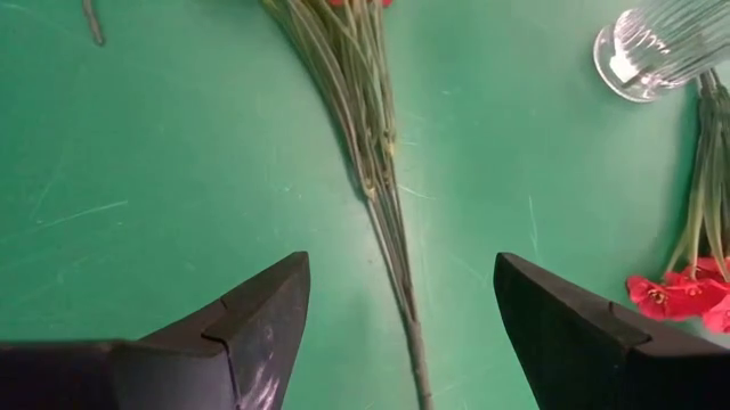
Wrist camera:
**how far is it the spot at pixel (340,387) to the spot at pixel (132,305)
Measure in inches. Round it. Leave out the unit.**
4

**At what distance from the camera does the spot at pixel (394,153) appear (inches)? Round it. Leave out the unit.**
8

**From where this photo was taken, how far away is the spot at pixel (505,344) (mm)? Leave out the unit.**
205

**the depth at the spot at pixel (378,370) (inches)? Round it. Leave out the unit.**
7

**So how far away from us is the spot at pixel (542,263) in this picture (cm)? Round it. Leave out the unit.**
22

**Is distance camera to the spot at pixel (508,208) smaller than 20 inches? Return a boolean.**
true

